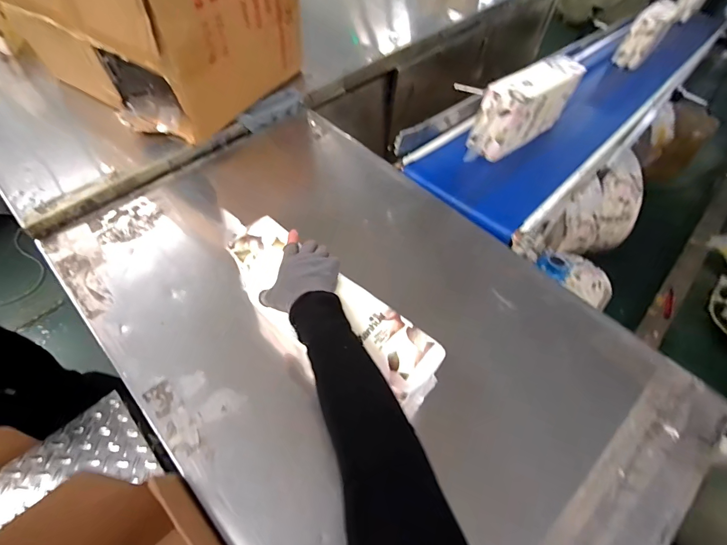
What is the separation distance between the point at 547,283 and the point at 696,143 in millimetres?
2003

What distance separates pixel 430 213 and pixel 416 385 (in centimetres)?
43.5

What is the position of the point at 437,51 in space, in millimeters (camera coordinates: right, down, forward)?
(251, -754, 1336)

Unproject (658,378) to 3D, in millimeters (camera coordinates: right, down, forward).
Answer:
(501, 181, 660)

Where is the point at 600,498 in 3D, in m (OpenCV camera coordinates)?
(0.347, 0.332, 0.559)

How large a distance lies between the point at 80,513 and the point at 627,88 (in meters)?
1.882

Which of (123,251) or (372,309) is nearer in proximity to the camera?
(372,309)

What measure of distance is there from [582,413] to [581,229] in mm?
1099

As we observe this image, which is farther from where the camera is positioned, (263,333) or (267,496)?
(263,333)

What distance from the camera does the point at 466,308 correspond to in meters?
0.764

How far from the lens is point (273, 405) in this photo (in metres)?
0.600

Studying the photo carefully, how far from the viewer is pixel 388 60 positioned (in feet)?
4.046

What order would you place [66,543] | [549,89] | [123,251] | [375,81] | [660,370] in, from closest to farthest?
1. [66,543]
2. [660,370]
3. [123,251]
4. [549,89]
5. [375,81]

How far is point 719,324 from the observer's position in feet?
5.126

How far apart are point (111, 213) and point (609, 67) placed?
71.97 inches

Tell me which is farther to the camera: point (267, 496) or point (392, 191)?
point (392, 191)

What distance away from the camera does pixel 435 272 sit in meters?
0.801

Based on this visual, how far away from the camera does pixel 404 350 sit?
19.97 inches

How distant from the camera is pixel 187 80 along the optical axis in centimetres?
77.7

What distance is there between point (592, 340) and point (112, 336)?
0.848m

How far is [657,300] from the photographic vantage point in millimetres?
1573

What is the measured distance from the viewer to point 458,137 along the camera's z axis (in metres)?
1.022

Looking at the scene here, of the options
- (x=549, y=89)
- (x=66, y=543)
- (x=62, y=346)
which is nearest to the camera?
(x=66, y=543)
